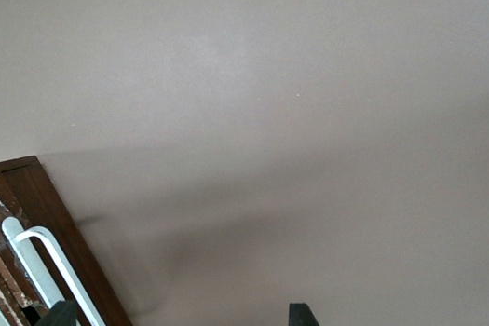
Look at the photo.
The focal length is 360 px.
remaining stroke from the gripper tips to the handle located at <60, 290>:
25.3 cm
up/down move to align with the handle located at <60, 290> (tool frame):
Down by 13.0 cm
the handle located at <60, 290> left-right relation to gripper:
Left
